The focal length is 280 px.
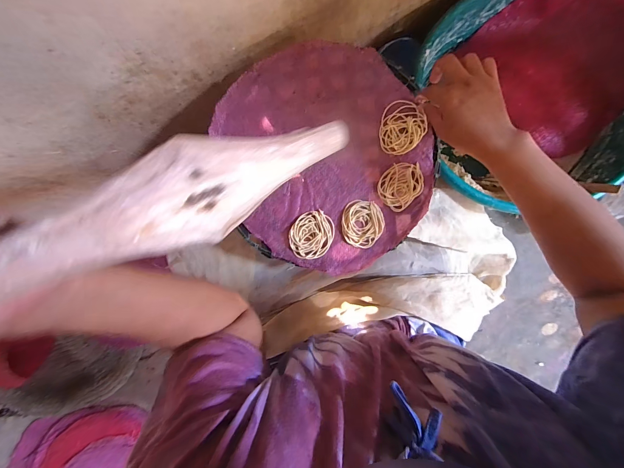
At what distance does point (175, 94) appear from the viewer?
0.491 meters

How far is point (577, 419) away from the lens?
22.8cm

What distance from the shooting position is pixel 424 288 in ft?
1.711

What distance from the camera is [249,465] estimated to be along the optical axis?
0.190m

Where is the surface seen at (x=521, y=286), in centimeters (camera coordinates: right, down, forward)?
(52.3, 13.3, 70.1)

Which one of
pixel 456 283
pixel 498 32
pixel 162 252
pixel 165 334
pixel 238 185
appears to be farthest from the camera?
pixel 498 32

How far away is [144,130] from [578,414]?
2.380 feet

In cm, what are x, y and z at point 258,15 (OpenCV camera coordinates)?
(-7.8, -32.0, 41.1)

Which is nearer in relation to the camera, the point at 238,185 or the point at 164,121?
the point at 238,185

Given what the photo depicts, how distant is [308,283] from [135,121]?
0.432m

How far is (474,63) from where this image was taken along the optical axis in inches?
14.24

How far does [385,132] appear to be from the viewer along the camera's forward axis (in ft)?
1.479

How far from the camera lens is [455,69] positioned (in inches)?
14.09

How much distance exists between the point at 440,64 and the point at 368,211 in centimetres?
22.1

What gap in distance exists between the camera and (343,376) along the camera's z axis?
0.935 ft

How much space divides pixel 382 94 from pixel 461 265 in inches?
14.92

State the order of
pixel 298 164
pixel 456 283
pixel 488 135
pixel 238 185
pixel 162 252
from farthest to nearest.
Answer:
1. pixel 456 283
2. pixel 488 135
3. pixel 298 164
4. pixel 238 185
5. pixel 162 252

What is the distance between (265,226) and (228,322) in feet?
0.575

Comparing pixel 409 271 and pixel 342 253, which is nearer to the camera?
pixel 342 253

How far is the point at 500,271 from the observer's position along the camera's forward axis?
2.134ft

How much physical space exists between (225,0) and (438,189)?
46.4 cm

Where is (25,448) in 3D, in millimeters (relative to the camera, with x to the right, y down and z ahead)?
(-857, 644, 838)

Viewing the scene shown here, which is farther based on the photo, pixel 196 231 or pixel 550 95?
pixel 550 95
